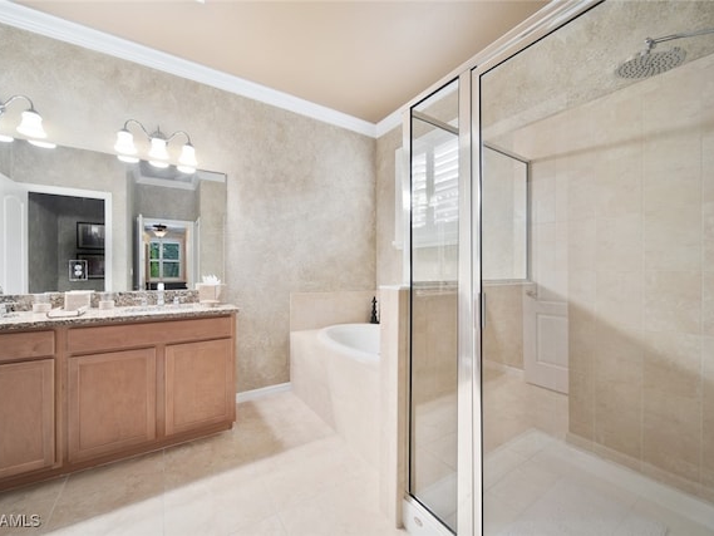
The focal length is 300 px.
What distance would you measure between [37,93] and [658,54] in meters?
3.54

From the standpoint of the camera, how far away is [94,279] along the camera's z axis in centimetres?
205

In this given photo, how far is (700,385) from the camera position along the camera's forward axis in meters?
1.37

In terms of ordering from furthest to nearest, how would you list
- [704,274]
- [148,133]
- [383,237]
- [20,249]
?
[383,237] > [148,133] > [20,249] > [704,274]

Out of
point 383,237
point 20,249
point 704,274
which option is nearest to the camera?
point 704,274

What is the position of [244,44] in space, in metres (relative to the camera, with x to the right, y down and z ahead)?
(-0.82, -1.62, 2.14)

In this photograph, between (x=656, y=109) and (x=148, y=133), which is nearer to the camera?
(x=656, y=109)

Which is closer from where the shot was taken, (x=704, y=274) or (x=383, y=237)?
(x=704, y=274)

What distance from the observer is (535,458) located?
163cm

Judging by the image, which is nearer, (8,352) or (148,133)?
(8,352)

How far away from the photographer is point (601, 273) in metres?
1.68

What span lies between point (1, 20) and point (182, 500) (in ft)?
9.88

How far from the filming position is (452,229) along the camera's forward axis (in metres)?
1.26

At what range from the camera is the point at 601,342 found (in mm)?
1698

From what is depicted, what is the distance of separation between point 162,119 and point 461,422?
2.84 meters

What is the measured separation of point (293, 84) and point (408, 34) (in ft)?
3.49

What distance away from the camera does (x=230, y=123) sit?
99.7 inches

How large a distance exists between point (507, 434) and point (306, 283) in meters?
2.03

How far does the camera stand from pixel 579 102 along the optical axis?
1728mm

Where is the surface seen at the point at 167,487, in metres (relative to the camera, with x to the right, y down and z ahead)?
(-1.01, 1.16, 1.56)

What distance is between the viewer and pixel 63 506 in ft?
4.68

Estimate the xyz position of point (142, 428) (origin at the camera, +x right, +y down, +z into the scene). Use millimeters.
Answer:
(-1299, 973, 1781)

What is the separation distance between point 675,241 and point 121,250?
3339 mm
